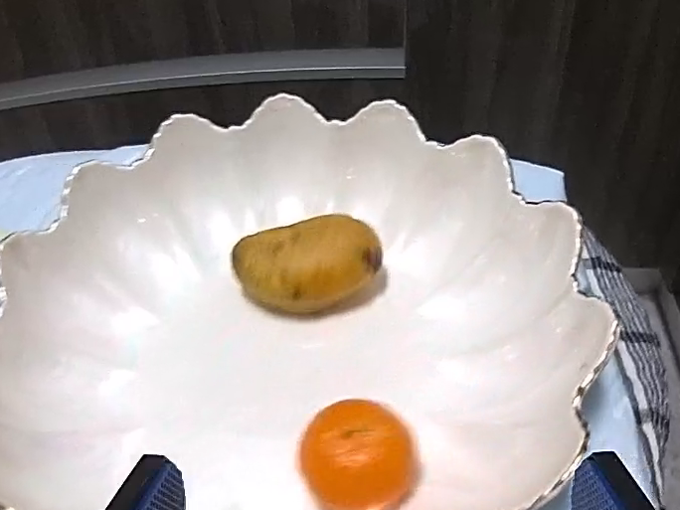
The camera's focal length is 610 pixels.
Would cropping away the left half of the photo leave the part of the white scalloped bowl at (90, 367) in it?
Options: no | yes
no
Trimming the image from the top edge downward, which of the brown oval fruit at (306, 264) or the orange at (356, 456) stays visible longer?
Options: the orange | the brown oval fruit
the orange
